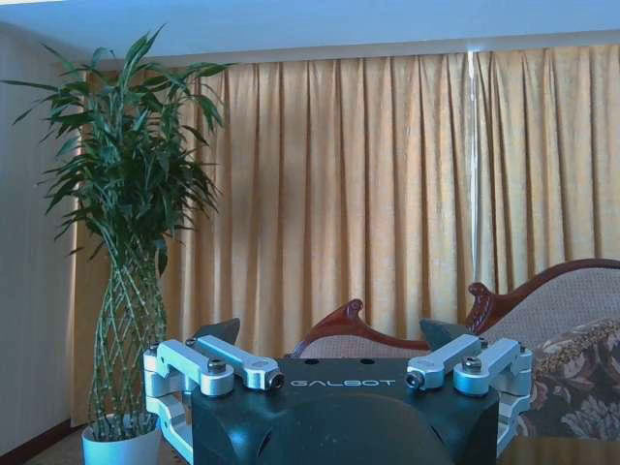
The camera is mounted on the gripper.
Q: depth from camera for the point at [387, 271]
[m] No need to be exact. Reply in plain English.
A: It's roughly 2.3 meters from the lens.
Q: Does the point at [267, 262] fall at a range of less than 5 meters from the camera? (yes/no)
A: Yes.
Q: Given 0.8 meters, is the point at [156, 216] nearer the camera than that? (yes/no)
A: No.
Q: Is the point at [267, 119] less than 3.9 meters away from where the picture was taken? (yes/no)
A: Yes.
